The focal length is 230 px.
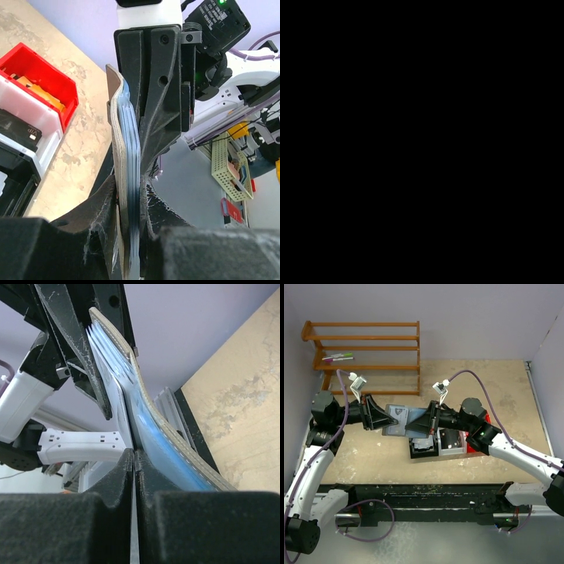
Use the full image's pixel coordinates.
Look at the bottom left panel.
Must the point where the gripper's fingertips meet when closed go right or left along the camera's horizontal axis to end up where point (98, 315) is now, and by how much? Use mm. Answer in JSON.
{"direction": "left", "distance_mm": 19}

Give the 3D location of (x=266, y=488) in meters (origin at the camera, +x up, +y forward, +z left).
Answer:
(-0.107, 0.380, -0.211)

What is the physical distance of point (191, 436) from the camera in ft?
1.920

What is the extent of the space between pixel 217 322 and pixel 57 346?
0.530 m

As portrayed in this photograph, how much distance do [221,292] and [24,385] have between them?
0.507 metres

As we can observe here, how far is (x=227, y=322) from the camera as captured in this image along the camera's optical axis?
0.611 meters

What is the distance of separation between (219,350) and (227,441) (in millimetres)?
277

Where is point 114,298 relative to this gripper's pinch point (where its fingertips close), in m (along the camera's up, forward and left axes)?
(0.109, 0.017, 0.014)

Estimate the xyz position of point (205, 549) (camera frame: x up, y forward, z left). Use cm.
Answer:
(-1.7, 3.0, -0.9)

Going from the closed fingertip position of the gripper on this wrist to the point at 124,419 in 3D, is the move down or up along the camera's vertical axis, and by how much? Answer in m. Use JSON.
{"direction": "up", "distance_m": 0.020}

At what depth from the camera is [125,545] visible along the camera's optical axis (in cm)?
6.7

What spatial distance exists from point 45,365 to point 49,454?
0.216 meters

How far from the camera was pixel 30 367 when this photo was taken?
297 mm

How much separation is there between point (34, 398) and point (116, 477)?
0.296 metres

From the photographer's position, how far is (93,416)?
787mm

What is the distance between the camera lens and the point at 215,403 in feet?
1.836

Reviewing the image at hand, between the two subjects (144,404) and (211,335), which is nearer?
(144,404)

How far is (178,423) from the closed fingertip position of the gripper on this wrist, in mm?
499

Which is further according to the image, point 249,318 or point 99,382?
point 249,318

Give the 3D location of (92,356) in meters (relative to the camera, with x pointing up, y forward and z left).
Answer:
(0.045, 0.153, 0.032)

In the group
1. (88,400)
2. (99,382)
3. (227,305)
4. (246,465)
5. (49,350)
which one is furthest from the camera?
(88,400)

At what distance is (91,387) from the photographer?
0.191 m

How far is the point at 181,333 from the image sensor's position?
0.623 metres

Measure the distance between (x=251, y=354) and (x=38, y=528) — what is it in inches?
23.37

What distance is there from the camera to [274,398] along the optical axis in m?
0.437

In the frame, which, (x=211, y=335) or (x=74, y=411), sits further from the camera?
(x=74, y=411)

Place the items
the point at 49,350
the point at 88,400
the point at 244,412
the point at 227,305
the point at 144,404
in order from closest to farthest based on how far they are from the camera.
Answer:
the point at 144,404 < the point at 49,350 < the point at 244,412 < the point at 227,305 < the point at 88,400
